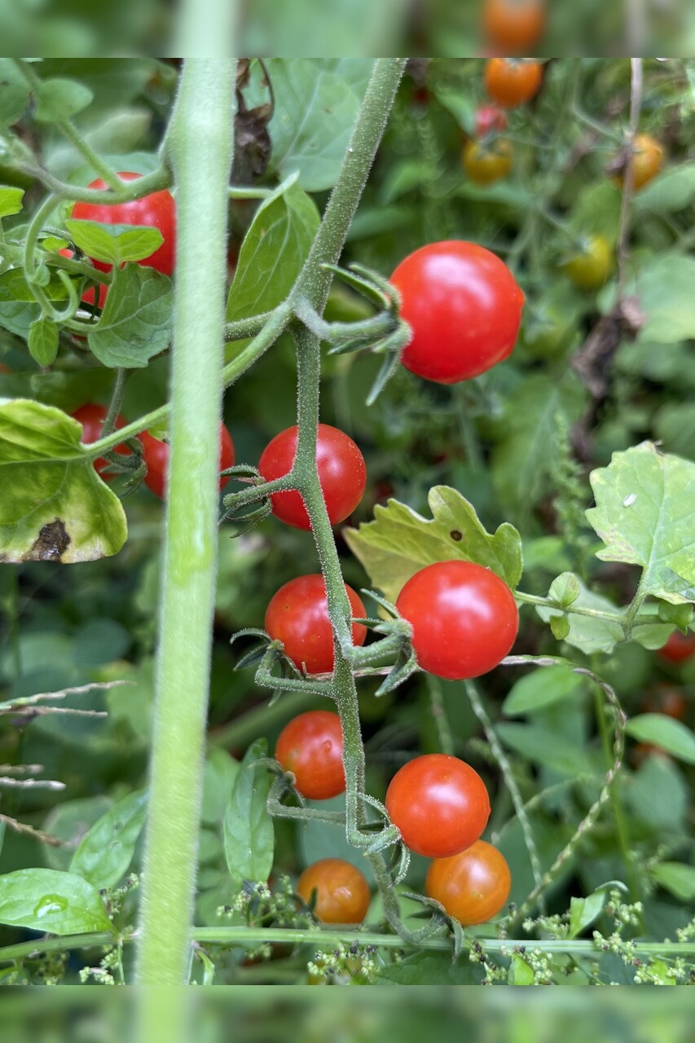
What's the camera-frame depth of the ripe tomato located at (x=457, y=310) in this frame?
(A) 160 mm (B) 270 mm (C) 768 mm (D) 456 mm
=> A
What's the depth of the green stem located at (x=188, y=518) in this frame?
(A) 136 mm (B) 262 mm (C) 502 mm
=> A
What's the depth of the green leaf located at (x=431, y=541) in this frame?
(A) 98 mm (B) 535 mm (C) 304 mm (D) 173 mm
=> D
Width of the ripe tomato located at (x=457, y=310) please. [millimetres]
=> 17 mm
